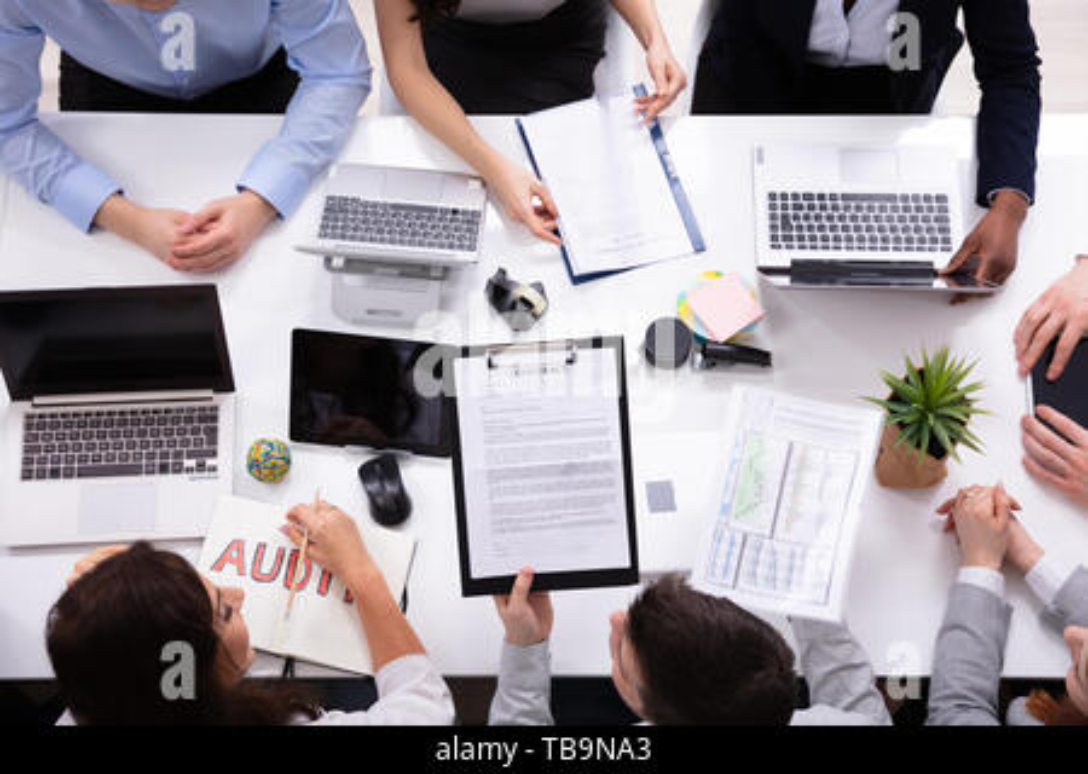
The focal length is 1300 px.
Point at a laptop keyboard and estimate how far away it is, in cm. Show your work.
Position in the image: (119, 443)
Endpoints: (22, 448), (216, 439)
Span in the image = sqrt((216 - 22)^2 + (448 - 439)^2) = 194 px
Actual span ≈ 25.9 cm
Depth = focal length * actual span / span in the image = 1300 * 25.9 / 194 = 173.6 cm
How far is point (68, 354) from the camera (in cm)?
169.0
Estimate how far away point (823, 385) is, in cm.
178.2
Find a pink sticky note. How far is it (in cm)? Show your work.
Position in the image: (724, 308)
Endpoints: (687, 298), (762, 318)
Span in the image = sqrt((762 - 687)^2 + (318 - 298)^2) = 78 px
Actual span ≈ 10.6 cm
Depth = focal length * actual span / span in the image = 1300 * 10.6 / 78 = 176.7 cm
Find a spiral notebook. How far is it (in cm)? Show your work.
Position in the image: (317, 591)
Endpoints: (209, 535), (368, 647)
Span in the image = sqrt((368 - 209)^2 + (647 - 535)^2) = 194 px
Actual span ≈ 25.1 cm
Depth = focal length * actual span / span in the image = 1300 * 25.1 / 194 = 168.2 cm
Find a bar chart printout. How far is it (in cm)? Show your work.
Position in the image: (786, 504)
Endpoints: (762, 608), (808, 400)
Span in the image = sqrt((808 - 762)^2 + (608 - 400)^2) = 213 px
Actual span ≈ 27.1 cm
Depth = focal length * actual span / span in the image = 1300 * 27.1 / 213 = 165.4 cm
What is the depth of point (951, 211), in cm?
184.3
